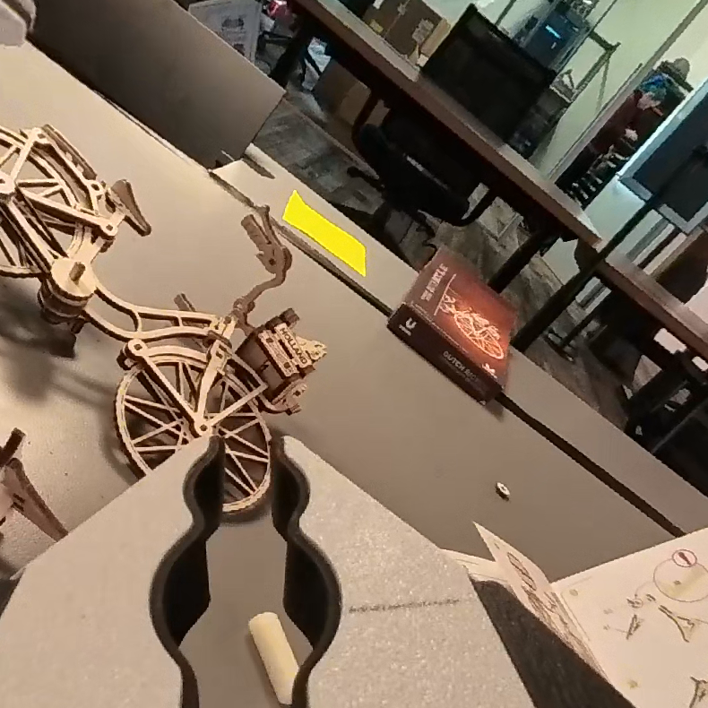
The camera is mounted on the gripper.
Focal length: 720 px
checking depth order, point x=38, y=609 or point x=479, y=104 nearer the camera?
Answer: Looks like point x=38, y=609.
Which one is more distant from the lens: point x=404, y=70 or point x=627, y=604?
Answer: Point x=404, y=70.
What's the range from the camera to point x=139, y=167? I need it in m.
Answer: Somewhere near 0.469 meters.
